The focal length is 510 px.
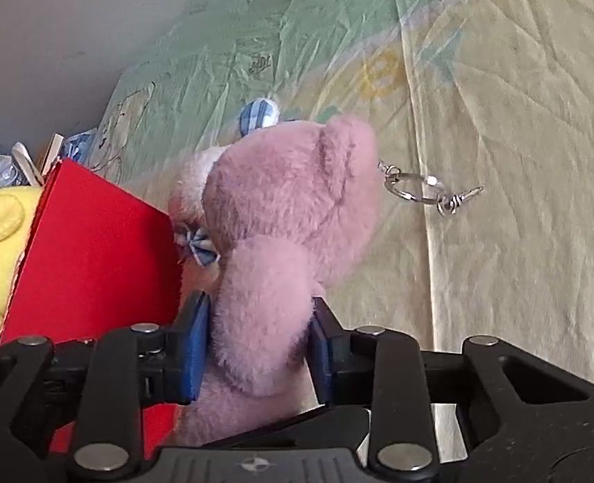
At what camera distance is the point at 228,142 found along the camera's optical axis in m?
0.434

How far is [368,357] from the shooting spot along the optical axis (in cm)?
10.4

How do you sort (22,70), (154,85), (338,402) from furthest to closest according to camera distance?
1. (22,70)
2. (154,85)
3. (338,402)

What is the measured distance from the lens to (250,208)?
14.3cm

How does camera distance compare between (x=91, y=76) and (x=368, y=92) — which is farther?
(x=91, y=76)

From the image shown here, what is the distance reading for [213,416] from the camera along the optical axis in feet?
0.436

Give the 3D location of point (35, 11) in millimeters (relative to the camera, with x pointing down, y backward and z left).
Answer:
(-357, -688, 415)

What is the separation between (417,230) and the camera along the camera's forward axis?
25.5 cm

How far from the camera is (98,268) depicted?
0.311m

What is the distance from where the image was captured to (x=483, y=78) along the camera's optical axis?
0.851ft

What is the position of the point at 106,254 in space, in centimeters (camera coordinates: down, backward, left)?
(1.0, -31.8, 12.2)

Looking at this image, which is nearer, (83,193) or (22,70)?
(83,193)

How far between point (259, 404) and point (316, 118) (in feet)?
0.844

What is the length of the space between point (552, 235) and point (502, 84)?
9.3 cm

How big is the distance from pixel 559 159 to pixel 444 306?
0.084 metres

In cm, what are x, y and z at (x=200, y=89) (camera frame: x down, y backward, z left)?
(-15.9, -52.6, 10.1)

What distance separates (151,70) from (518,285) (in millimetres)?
613

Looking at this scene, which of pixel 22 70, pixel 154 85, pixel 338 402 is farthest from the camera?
pixel 22 70

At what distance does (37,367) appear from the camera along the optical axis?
78 millimetres

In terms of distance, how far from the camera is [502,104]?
24.5cm

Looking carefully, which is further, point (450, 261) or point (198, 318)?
point (450, 261)

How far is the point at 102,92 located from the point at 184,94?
395 millimetres

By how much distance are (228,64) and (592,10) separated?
1.213ft
